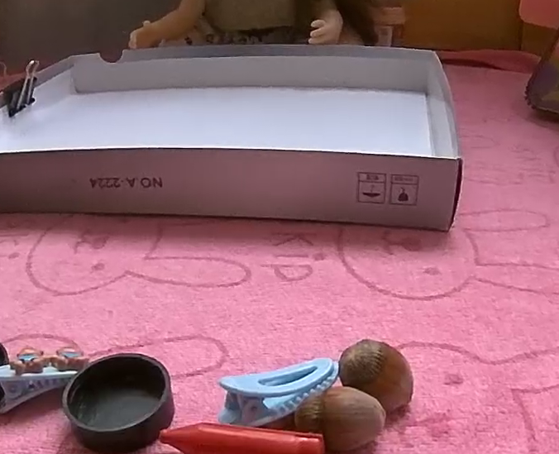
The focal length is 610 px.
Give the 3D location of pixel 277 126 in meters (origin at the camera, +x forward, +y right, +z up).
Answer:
(0.393, -0.002, 0.065)

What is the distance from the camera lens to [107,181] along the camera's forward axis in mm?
285

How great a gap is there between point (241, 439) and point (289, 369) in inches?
1.43

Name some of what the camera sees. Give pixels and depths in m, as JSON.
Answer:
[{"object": "black cap", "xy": [119, 401], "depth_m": 0.179}, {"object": "tray", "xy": [188, 194], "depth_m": 0.282}, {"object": "blue hair clip", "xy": [278, 391], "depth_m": 0.170}, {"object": "small binder clip", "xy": [21, 89], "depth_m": 0.421}, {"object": "decorated clip", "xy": [38, 370], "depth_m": 0.181}]

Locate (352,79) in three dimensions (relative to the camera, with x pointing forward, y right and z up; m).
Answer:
(0.462, 0.053, 0.113)

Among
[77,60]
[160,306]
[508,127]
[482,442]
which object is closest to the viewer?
[482,442]

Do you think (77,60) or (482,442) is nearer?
(482,442)

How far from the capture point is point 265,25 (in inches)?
20.35

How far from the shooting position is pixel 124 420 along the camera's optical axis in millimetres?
172

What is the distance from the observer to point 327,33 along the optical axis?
0.463 metres

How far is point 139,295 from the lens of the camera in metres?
0.236

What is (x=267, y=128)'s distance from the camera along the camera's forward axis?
390 millimetres

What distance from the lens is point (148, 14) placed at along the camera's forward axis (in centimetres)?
59.8

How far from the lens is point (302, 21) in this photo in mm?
507

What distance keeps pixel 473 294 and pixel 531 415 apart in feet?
0.215

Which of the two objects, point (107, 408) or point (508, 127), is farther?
point (508, 127)

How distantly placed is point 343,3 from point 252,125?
179 mm

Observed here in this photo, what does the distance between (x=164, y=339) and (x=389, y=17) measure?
406 mm
